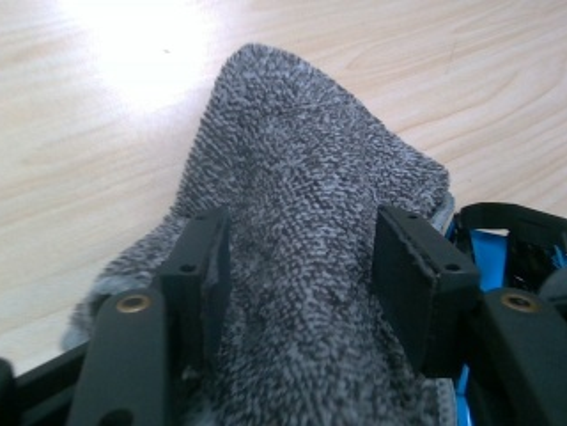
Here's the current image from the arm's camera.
[request] Farther one, point x=45, y=196 or point x=139, y=322?
[reply] Point x=45, y=196
[request] Farther one, point x=133, y=39 or point x=80, y=149?
[reply] Point x=133, y=39
[request] Farther one, point x=119, y=197 or point x=195, y=91?
[reply] Point x=195, y=91
[request] Give me the range from the camera to point x=178, y=126. Answer in centimetres.
[reply] 16.6 centimetres
